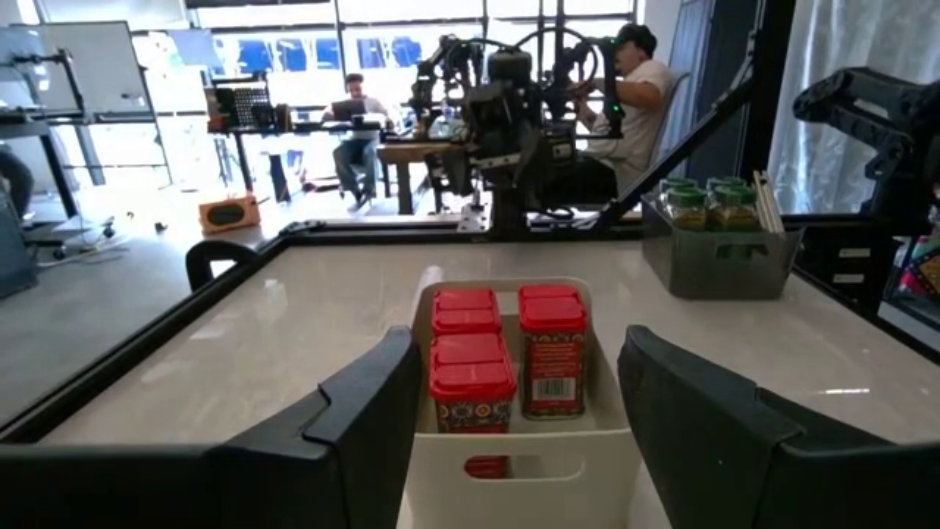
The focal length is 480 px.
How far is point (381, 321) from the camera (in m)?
0.530
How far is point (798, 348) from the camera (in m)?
0.445
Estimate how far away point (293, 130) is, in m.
2.943
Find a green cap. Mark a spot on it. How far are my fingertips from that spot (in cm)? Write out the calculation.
Where the fingertips would meet: at (518, 353), depth ≈ 11.0 cm
Green cap: at (732, 196), depth ≈ 54.1 cm
Ahead = object depth − fingertip depth = 54.1 − 11.0 = 43.1 cm
Right of the fingertips ≈ 28.5 cm
Down from the fingertips ≈ -10.4 cm
Straight-line distance = √(ahead² + right² + down²) = √(43.1² + 28.5² + (-10.4)²) = 52.7 cm
